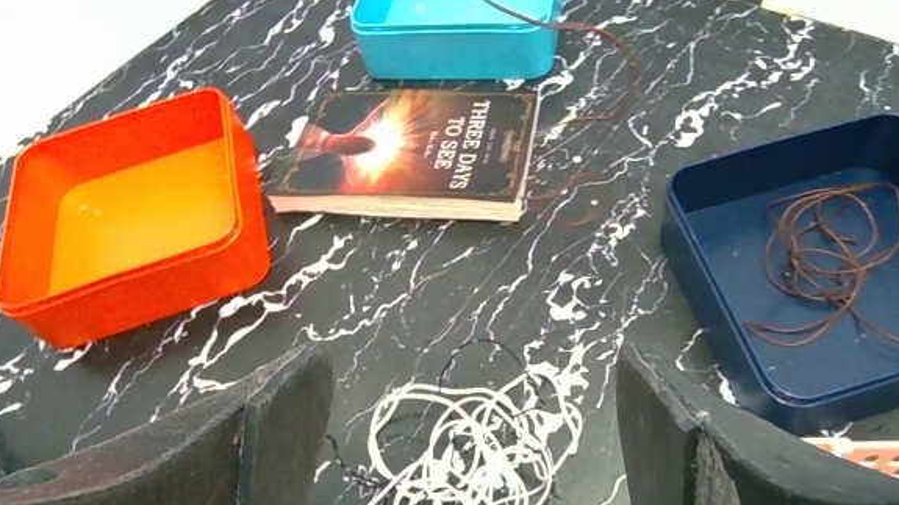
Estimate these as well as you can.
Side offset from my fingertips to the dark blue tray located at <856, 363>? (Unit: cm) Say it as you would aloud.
Right: twenty-three centimetres.
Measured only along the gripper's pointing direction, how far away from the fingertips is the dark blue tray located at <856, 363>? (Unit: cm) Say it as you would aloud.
Fifteen centimetres.
